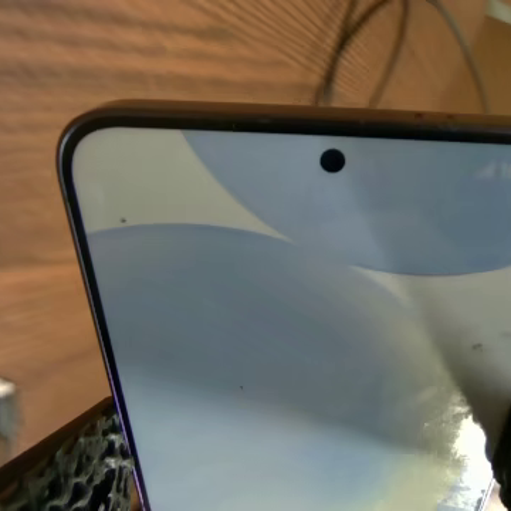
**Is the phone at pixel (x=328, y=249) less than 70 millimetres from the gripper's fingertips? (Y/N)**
Y.

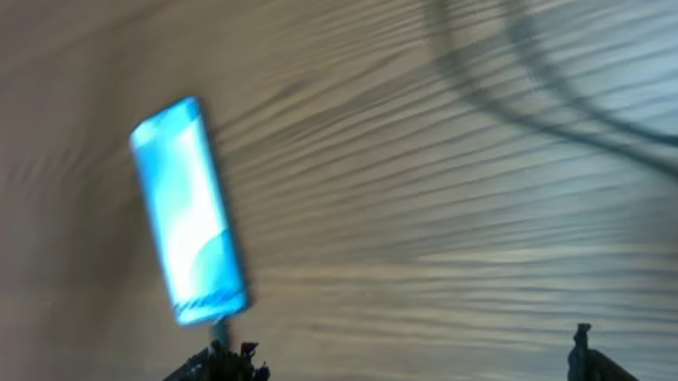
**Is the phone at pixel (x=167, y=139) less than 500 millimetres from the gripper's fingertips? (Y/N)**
Y.

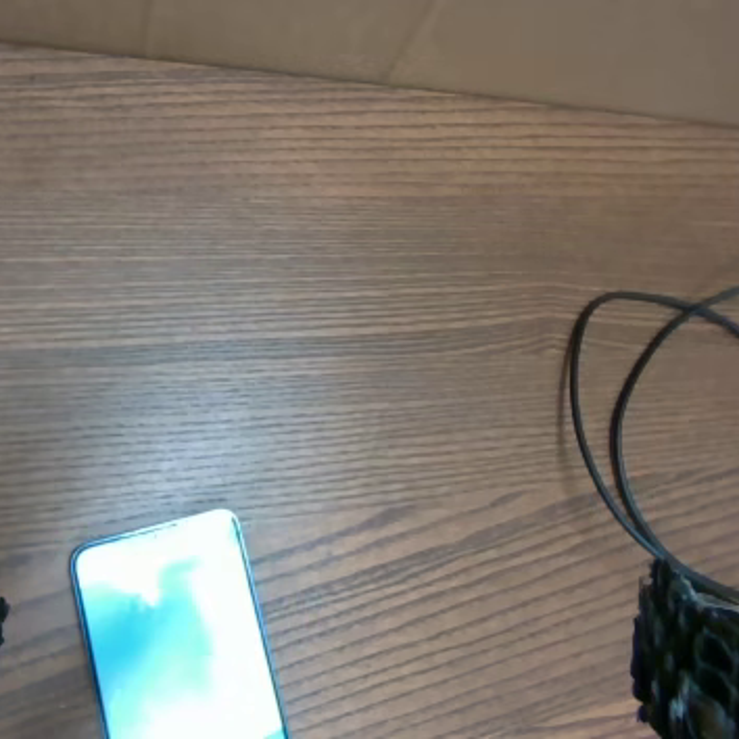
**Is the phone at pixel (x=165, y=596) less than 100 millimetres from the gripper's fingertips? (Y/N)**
N.

